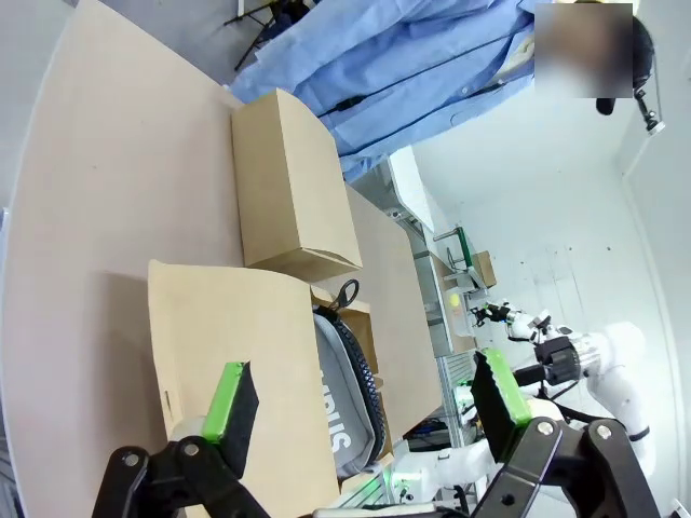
The pencil case @ (348, 401) is at a depth of 0.46 meters.
Measured from the camera, the farther of pixel (580, 464) and pixel (675, 261) is pixel (675, 261).
Pixel (540, 179) is at a depth of 3.40 meters.
distance from pixel (549, 151) to the pencil case @ (348, 401) is roughly 3.41 meters
Comparing pixel (444, 379) with pixel (488, 213), the nearer to the camera is pixel (444, 379).
Between pixel (580, 464) and pixel (415, 187), the distance is 1.83 meters.
Along the camera's viewing axis, pixel (549, 151) is 3.09 meters out.
Pixel (415, 187) is at a depth of 1.84 meters.
